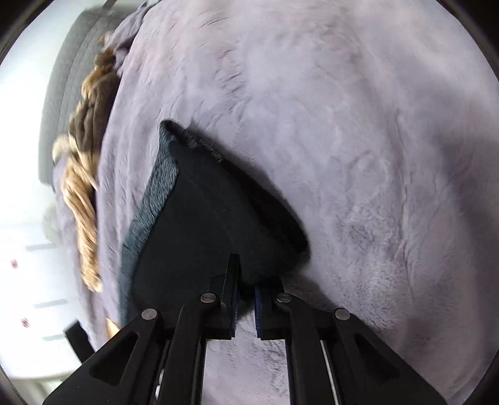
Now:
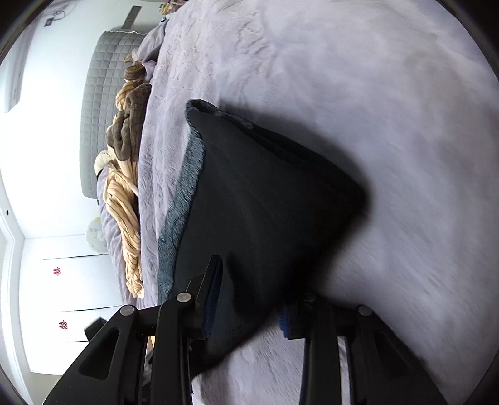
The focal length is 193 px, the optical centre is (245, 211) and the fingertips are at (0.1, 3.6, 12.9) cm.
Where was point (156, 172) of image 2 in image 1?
[119, 174]
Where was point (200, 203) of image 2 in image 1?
[165, 219]
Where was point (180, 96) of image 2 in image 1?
[150, 103]
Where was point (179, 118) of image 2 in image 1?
[147, 126]
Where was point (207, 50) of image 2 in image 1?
[184, 64]
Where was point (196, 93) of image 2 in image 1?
[167, 107]
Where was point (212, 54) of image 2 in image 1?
[189, 70]
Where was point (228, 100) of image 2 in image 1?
[200, 127]
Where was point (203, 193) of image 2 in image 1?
[170, 211]
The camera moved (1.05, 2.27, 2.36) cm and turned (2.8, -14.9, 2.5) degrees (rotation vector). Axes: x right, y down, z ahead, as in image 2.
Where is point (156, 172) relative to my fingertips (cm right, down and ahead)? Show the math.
Match in image 1: (119, 174)
Lens distortion: too large to triangulate
Depth by eye ≈ 26.2 cm
Right of the camera ≈ -13.4 cm
Down from the camera ≈ -5.8 cm
From the fingertips = (right, down, depth) - fingertips = (-13.4, -5.8, 26.2) - (0.1, 3.6, 12.9) = (-13.5, -9.4, 13.3) cm
Would the fingertips close on that exact spot? no
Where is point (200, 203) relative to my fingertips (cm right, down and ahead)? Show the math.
Match in image 1: (165, 219)
Lens distortion: small
Without the rotation = (165, 219) rotated by (-2.8, 14.9, -2.5) degrees = (220, 230)
Parallax in y = 230 - 203 = 27 px
Pixels from centre = 230 - 211 = 19 px
Depth = (focal length × move down - pixels from centre × move ahead) / parallax = (193 × 2.27 - 19 × 2.36) / 27 = (438.11 - 44.84) / 27 = 393.27 / 27 = 14.6 cm
Right of the camera = (x - centre x) × depth / focal length = (200 - 245) × 14.6 / 193 = -3.4 cm
Down from the camera = (y - centre y) × depth / focal length = (203 - 211) × 14.6 / 193 = -0.6 cm
From the fingertips = (right, down, depth) - fingertips = (-3.4, -0.6, 14.6) - (0.1, 3.6, 12.9) = (-3.5, -4.2, 1.7) cm
Would the fingertips close on that exact spot? no
